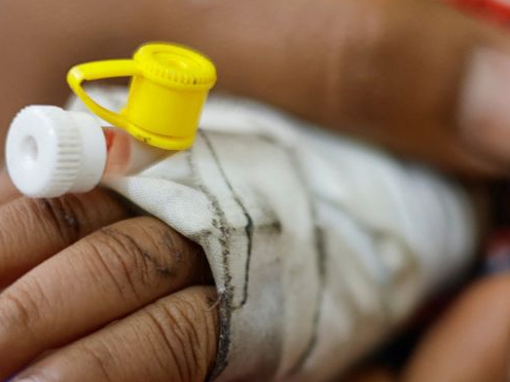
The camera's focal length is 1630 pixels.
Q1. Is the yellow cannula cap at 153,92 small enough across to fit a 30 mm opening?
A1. yes

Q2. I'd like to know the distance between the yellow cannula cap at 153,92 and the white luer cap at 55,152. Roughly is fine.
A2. approximately 14 mm

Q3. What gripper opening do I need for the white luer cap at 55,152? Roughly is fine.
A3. approximately 10 mm

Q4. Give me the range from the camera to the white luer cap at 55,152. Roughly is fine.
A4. approximately 174 mm

